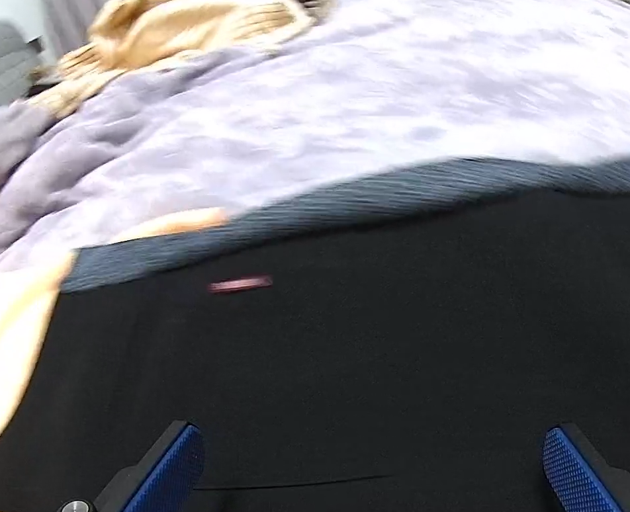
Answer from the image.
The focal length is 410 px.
Where along the depth axis is point (x=217, y=45), counting from the camera? No need to be exact. -> Its depth is about 69 centimeters.
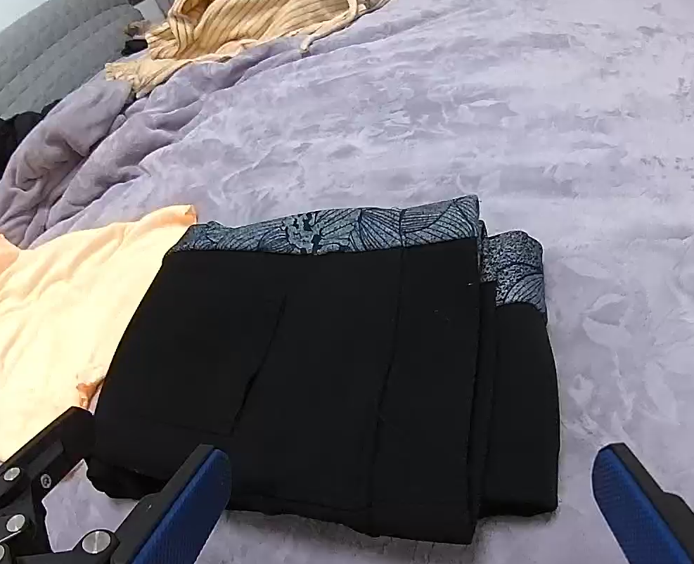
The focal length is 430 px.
Where along the depth axis is point (x=376, y=342), counting from the camera? No need to be exact. -> Its depth is about 22 centimeters.
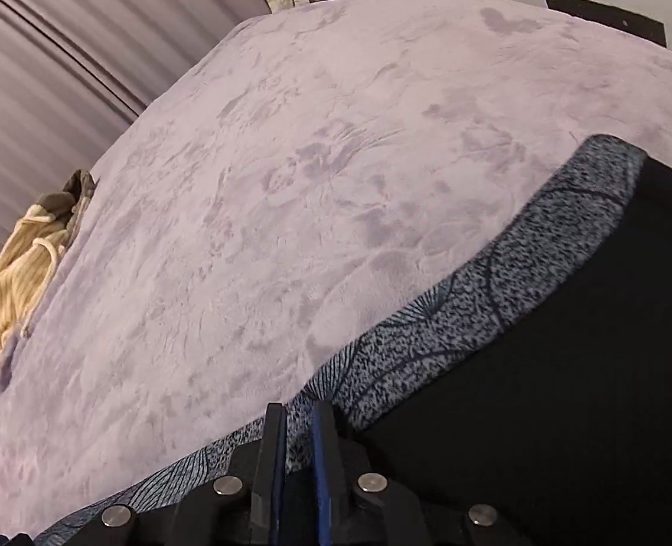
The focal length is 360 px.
Where along the depth axis is point (x=383, y=189), counting from the camera? No need to be exact. -> Its depth is about 17 centimeters.
